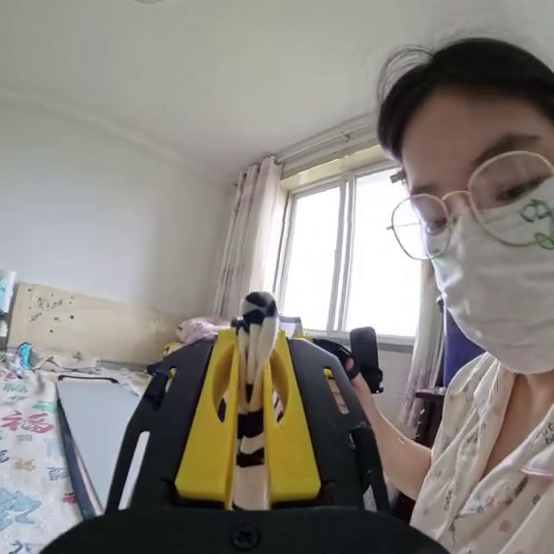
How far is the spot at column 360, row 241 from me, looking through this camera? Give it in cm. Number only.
276
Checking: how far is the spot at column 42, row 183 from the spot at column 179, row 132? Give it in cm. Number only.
182
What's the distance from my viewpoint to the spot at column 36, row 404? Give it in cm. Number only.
98
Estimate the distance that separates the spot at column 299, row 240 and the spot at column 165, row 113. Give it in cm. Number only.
233
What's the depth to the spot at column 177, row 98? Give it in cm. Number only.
268
